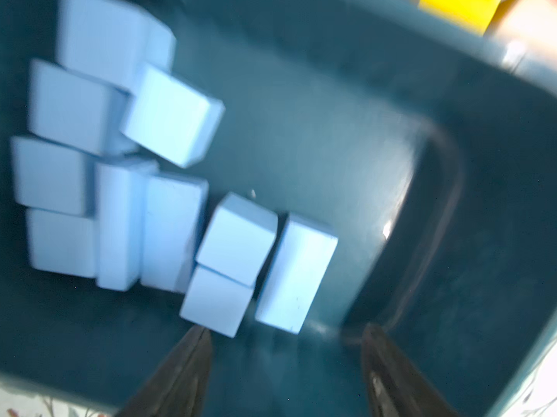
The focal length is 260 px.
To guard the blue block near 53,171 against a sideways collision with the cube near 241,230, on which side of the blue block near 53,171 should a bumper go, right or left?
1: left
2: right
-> 2
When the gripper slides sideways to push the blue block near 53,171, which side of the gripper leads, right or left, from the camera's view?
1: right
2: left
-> 2
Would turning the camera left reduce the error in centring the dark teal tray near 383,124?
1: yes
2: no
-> 2
